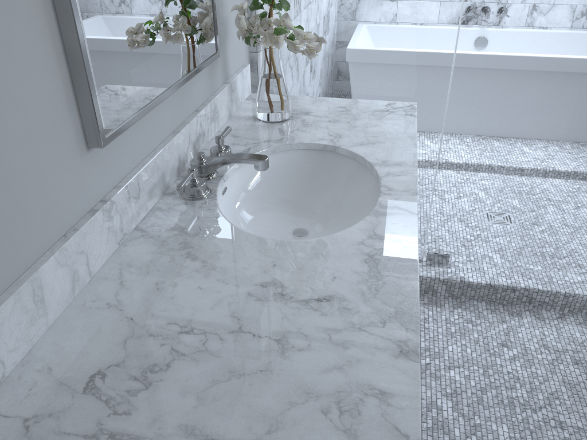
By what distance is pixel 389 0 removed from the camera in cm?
551

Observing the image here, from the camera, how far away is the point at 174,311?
0.90m

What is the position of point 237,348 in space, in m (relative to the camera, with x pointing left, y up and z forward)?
(0.09, -0.21, 0.82)

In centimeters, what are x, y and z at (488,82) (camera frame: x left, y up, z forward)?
(-175, 124, 457)

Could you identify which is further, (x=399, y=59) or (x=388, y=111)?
(x=399, y=59)

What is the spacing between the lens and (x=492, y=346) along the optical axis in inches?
78.8

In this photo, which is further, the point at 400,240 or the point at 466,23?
the point at 466,23

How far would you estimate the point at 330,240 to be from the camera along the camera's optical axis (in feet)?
3.56

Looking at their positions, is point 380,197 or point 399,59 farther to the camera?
point 399,59

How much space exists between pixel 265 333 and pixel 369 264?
0.27 metres

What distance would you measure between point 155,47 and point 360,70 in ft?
13.8

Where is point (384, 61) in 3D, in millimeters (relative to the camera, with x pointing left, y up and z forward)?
(-878, 1536, 4910)

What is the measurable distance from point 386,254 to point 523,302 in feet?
4.65

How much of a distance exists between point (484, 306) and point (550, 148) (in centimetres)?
283

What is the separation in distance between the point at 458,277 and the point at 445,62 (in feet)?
10.1

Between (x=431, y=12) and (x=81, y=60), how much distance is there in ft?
17.0

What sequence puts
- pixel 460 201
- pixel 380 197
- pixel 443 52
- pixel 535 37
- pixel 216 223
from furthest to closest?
pixel 535 37 > pixel 443 52 > pixel 460 201 > pixel 380 197 > pixel 216 223

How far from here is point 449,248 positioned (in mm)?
3831

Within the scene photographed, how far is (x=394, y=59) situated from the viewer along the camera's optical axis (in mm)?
4865

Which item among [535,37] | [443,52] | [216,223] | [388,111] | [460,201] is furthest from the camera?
[535,37]

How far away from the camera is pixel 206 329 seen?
86 centimetres

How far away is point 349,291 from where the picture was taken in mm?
942

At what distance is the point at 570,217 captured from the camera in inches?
153
